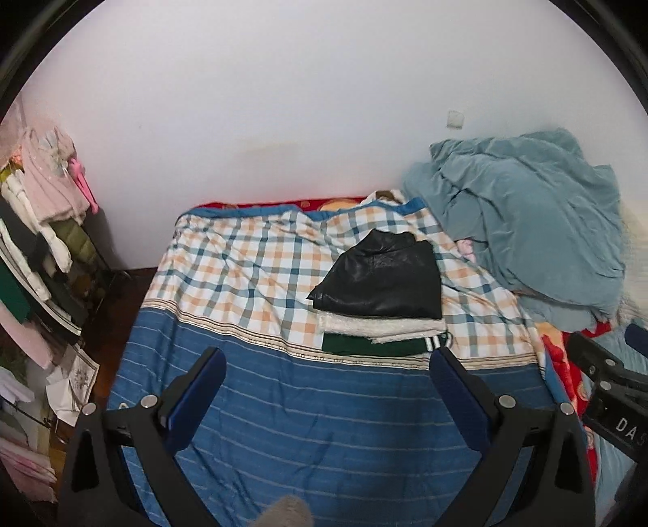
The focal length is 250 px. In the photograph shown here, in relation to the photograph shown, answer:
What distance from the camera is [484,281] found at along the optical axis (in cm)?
62.8

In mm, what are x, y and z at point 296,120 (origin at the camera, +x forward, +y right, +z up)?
(761, -102, 552)

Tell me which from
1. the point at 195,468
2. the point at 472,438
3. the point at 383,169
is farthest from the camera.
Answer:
the point at 383,169

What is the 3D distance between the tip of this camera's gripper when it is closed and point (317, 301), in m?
0.385

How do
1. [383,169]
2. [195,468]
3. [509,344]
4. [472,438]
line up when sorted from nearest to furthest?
[472,438]
[195,468]
[509,344]
[383,169]

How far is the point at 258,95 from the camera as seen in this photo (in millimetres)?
677

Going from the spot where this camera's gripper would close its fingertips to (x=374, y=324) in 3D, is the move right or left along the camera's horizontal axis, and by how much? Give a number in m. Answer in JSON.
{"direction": "right", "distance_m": 0.103}

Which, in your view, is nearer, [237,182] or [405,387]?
[405,387]

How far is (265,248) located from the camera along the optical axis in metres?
0.807

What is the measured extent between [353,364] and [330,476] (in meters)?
0.261

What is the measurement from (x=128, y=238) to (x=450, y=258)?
162.3cm

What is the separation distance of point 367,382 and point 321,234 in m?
0.501

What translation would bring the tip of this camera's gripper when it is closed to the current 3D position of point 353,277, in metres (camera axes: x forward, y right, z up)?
(0.409, 0.061, 0.031)

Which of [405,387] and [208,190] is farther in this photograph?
[208,190]

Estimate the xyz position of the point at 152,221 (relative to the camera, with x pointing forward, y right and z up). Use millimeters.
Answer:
(1078, -915, 288)

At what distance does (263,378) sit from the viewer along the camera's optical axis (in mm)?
516

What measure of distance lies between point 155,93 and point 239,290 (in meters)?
0.835

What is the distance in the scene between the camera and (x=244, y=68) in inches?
23.09

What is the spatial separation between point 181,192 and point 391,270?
3.228 feet

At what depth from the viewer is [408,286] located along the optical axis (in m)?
0.505

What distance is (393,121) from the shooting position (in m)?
0.751

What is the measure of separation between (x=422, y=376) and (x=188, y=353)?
1.871ft

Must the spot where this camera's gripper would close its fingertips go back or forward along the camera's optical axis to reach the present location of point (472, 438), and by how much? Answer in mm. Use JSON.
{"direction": "back", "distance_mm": 64}

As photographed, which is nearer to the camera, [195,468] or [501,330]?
[195,468]

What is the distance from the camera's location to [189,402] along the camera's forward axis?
0.075 meters

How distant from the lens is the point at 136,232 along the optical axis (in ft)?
3.678
